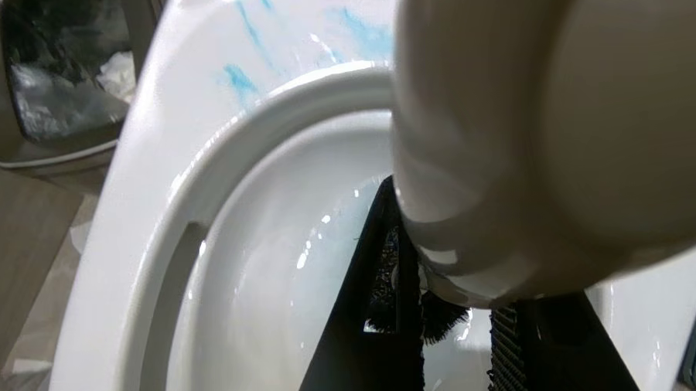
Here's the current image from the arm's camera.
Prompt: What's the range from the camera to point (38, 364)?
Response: 73.7 cm

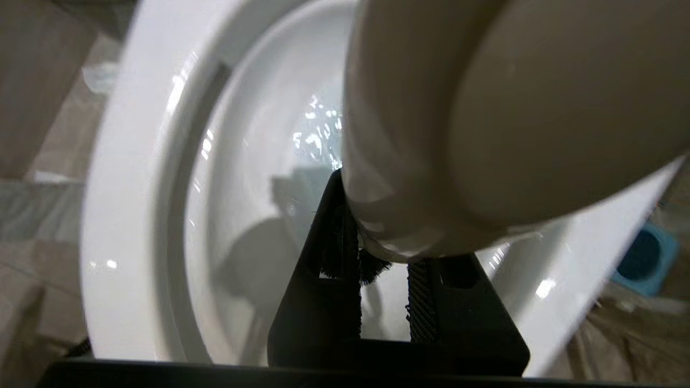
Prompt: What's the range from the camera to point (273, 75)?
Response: 30.4 cm

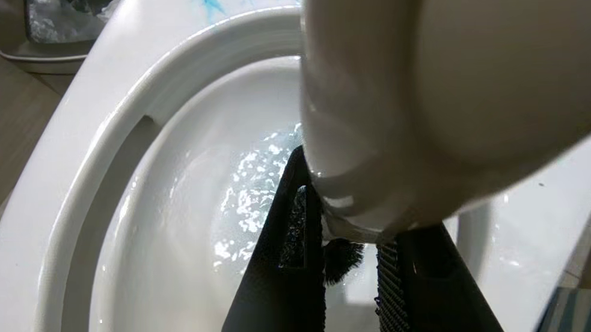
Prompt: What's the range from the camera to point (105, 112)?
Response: 28.3 cm

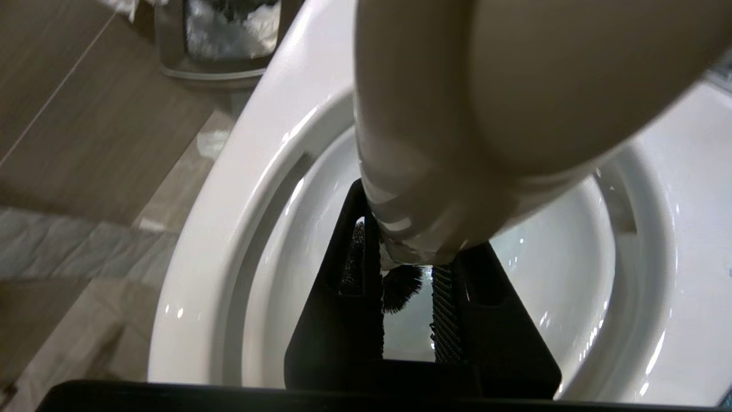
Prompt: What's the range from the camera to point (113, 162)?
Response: 59.5 cm

